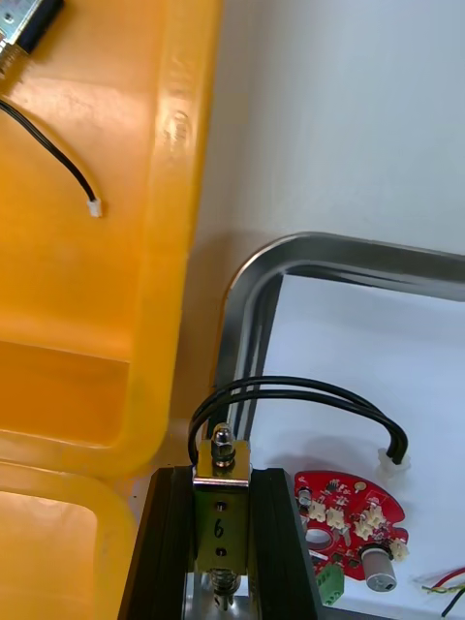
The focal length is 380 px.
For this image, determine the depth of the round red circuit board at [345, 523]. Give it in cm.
21.1
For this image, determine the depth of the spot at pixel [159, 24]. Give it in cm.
16.7
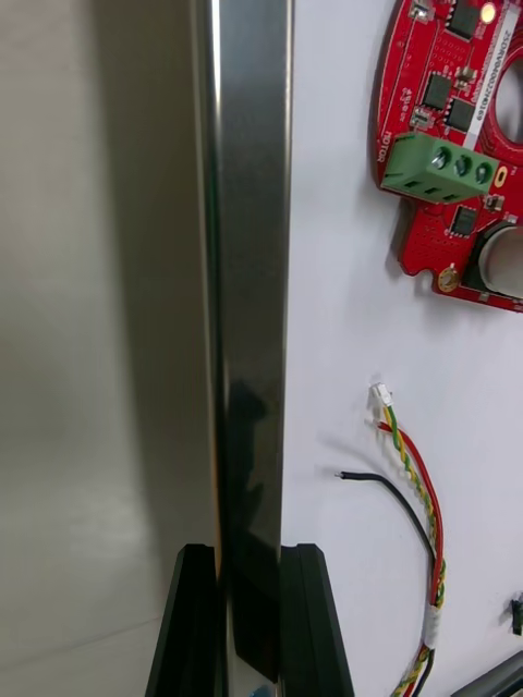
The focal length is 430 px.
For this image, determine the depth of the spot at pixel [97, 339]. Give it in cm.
10.7
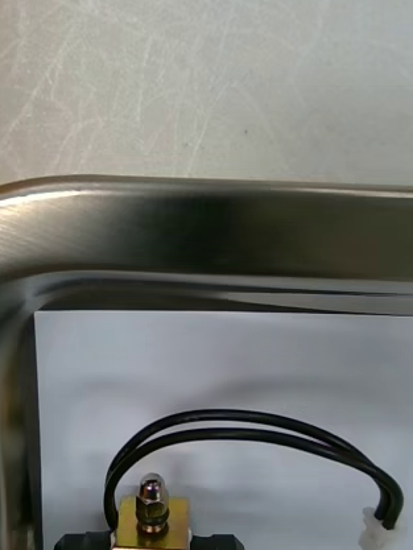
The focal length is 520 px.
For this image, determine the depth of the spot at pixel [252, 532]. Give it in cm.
10.7
